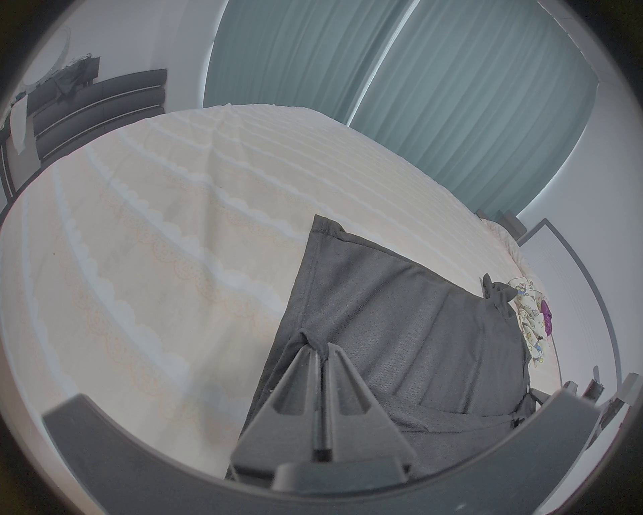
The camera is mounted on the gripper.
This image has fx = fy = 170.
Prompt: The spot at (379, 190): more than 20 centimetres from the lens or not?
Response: yes

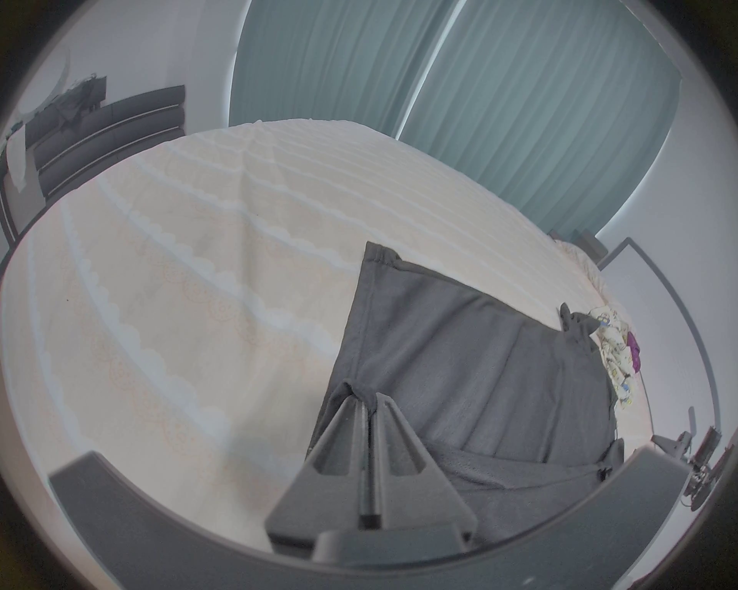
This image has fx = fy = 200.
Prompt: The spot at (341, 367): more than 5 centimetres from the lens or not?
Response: yes

